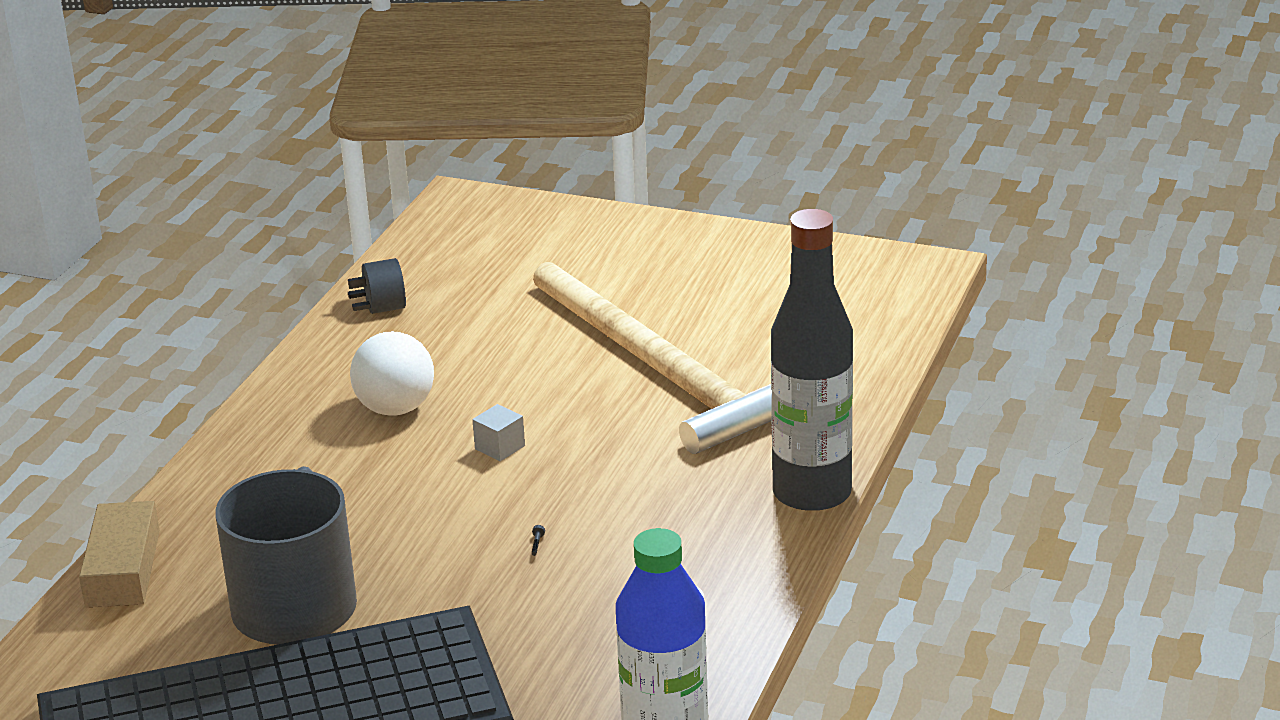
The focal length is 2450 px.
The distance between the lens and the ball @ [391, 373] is 1.92 m.
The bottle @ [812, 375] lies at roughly 1.76 m from the camera.
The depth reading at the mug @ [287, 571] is 1.68 m.
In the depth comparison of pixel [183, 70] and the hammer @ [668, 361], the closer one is the hammer @ [668, 361].
